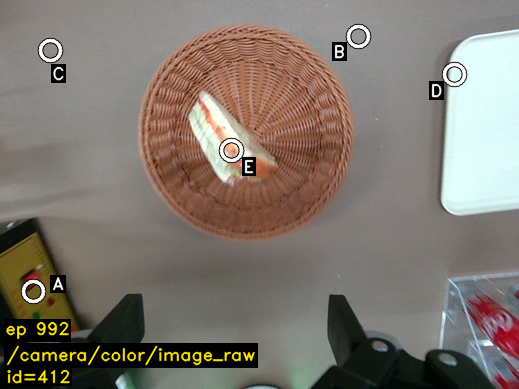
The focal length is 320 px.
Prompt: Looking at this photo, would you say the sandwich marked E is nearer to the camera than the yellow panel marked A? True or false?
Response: true

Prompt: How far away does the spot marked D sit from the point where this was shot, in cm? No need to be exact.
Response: 45 centimeters

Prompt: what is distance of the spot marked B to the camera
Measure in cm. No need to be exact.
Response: 44 centimeters

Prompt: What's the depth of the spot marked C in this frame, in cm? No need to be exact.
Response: 44 centimeters

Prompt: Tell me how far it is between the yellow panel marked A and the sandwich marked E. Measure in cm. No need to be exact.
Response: 41 centimeters

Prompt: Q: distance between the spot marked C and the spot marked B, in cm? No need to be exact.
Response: 43 centimeters

